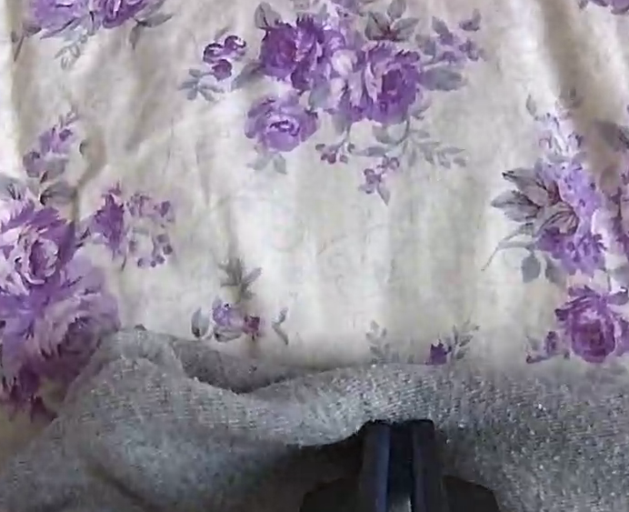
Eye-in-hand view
1. distance camera the spot at (x=500, y=209)
Roughly is fine. Answer in a sentence.
The estimated depth of the spot at (x=500, y=209) from the camera is 5 inches.
2. What's the distance to the spot at (x=464, y=456) from the camera position? Roughly is fine. Tell me briefly.
The spot at (x=464, y=456) is at a depth of 4 inches.
3. Could you check which is nearer to the camera, the spot at (x=149, y=2) or the spot at (x=284, y=387)? Answer in a sentence.
Comparing the spot at (x=149, y=2) with the spot at (x=284, y=387), the nearer to the camera is the spot at (x=284, y=387).
